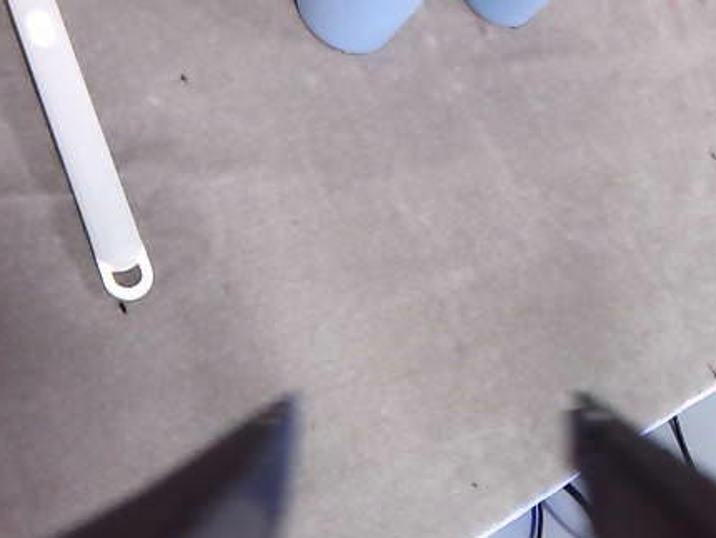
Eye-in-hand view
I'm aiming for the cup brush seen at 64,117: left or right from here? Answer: left
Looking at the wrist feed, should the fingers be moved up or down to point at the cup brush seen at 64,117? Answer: up
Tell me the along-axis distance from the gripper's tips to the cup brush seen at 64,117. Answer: about 0.205 m
